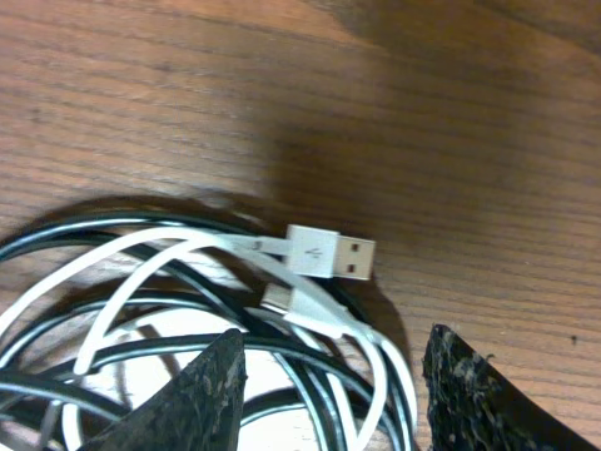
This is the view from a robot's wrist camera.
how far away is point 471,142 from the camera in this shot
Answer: 120 mm.
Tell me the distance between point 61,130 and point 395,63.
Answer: 98 mm.
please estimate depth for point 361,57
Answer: 117 mm.
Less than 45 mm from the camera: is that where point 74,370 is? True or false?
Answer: False.
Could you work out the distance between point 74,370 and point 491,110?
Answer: 139 mm.
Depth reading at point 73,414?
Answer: 118 mm.
